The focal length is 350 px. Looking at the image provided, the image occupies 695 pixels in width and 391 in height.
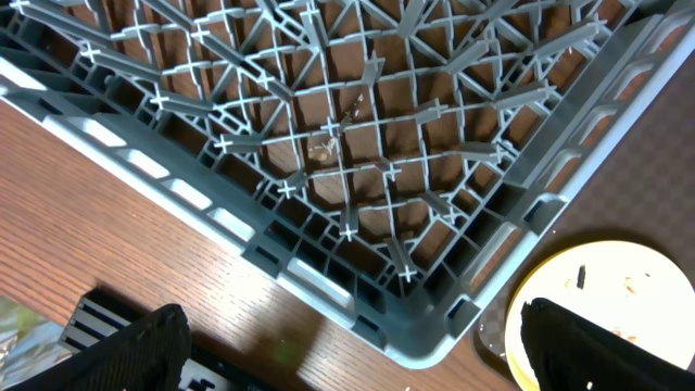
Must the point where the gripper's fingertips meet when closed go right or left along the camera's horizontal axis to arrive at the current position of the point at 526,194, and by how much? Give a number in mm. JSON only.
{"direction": "right", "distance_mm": 141}

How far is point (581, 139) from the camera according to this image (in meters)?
0.26

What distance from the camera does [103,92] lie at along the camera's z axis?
0.32m

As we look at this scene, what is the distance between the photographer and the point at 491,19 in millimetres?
299

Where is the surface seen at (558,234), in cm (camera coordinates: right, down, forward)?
(20.5, 3.7, 34.5)

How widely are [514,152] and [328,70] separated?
18.6cm

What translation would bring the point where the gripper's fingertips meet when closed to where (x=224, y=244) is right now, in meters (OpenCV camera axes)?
(-0.087, 0.000, 0.152)

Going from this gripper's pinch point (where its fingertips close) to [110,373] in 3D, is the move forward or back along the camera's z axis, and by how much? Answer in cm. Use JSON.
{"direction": "back", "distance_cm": 2.7}

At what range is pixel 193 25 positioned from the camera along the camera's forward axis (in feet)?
0.99

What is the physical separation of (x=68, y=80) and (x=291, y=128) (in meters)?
0.20

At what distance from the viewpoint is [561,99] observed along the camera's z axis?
31.5 cm

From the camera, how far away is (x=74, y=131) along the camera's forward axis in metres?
0.24

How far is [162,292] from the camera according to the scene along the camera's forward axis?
0.36 metres

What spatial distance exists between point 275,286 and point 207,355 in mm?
101

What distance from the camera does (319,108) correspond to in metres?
0.32

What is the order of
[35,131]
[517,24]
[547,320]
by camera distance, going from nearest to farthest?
[547,320] → [517,24] → [35,131]

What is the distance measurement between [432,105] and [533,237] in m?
0.13

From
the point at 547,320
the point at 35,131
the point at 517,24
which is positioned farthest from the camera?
the point at 35,131

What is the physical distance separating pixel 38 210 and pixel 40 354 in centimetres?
119.7

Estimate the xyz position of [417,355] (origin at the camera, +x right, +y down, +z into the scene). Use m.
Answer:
(0.050, 0.119, 0.262)

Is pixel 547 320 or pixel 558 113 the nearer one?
pixel 547 320

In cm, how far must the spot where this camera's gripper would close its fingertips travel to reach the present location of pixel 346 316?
17.0

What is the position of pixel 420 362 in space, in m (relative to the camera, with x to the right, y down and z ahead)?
(0.052, 0.123, 0.260)

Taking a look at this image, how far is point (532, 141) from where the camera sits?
32.1cm

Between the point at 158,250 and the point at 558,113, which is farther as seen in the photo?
the point at 158,250

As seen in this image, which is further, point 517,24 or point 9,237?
point 9,237

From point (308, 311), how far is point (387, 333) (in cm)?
11.5
